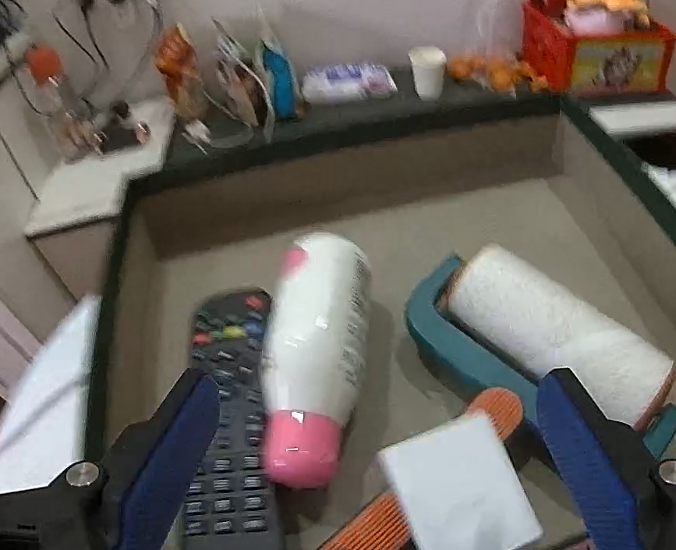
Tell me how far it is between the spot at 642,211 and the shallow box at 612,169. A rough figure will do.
3 centimetres.

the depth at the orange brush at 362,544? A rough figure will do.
15 centimetres.

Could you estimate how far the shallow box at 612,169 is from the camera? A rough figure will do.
23 centimetres.

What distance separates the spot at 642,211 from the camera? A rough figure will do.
21 centimetres.

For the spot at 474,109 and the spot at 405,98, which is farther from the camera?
The spot at 405,98.

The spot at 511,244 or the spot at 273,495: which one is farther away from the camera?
The spot at 511,244.

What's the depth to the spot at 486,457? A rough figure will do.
14 centimetres.

